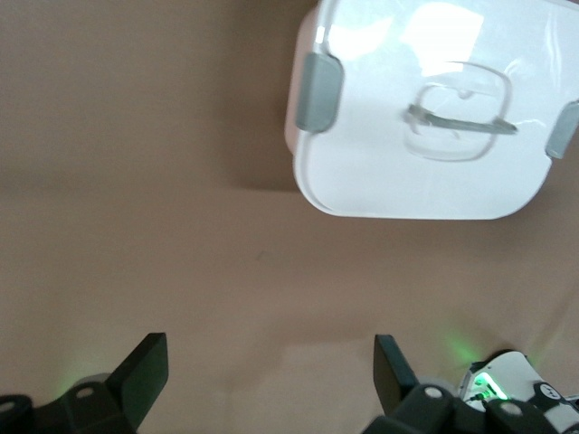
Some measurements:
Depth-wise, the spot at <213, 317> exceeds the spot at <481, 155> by 18.1 cm.
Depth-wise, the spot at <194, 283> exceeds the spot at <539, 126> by 14.1 cm.
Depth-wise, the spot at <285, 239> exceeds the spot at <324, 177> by 20.0 cm.
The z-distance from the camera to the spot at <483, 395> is 82.8 cm.
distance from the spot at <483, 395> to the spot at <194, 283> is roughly 74.5 cm
